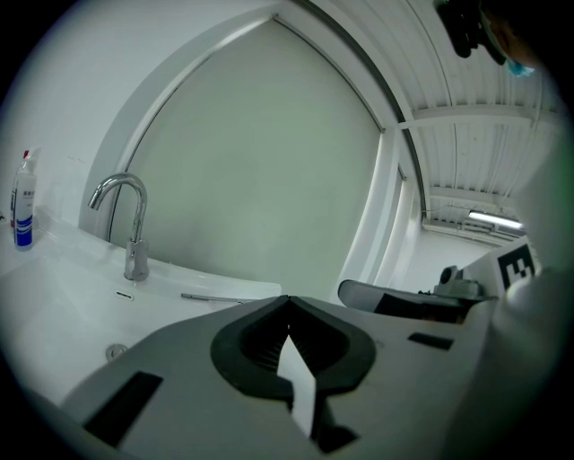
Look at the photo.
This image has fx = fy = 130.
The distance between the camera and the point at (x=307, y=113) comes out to 28 inches.
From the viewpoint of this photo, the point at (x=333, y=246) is 41 inches away.
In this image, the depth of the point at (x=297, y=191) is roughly 31 inches.
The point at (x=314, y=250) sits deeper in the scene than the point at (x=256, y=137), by 14 inches.
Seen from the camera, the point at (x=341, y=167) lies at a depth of 37 inches.
